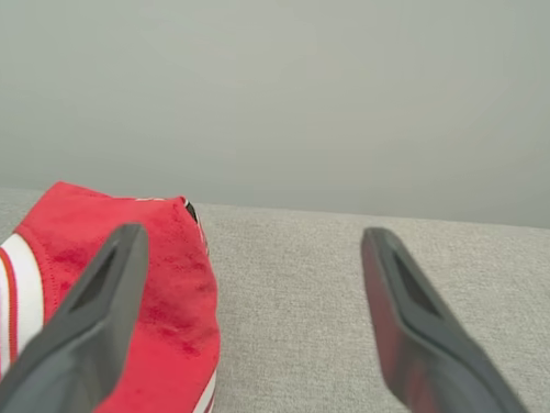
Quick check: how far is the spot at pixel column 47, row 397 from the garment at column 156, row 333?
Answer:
About 18 cm.
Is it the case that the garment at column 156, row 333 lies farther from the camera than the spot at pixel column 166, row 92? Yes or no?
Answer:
No.
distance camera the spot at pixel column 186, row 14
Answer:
About 61 cm.
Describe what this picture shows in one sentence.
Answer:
A red cloth item with white stripes lies on a grey textured surface in front of a plain pale wall, with two dark gripper fingers in the foreground.
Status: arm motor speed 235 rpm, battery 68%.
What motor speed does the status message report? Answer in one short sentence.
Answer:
The reported arm motor speed is 235 rpm.
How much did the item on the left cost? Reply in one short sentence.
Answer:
I can't tell its price from the photo.
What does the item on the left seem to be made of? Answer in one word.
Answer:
Fabric
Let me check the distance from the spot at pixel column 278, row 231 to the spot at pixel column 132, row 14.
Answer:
About 34 cm.
